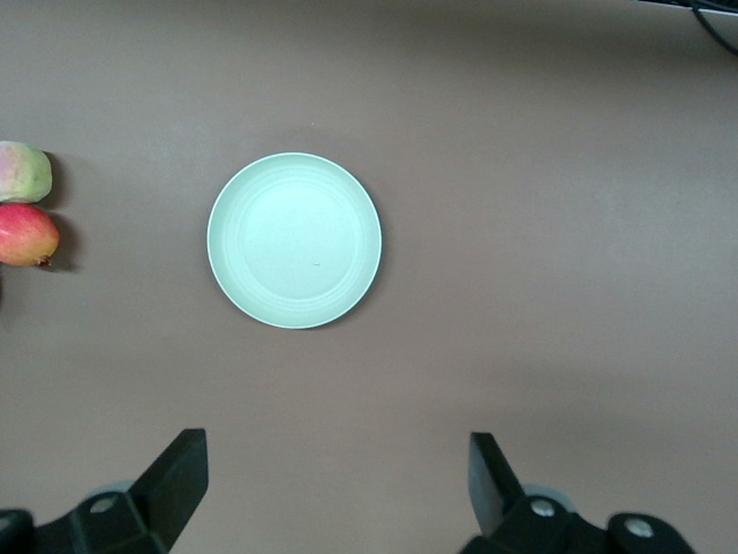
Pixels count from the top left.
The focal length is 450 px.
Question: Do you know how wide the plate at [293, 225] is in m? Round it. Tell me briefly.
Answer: Around 0.23 m, I'd say.

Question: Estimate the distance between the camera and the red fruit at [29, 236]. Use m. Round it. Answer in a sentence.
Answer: Its depth is about 0.55 m.

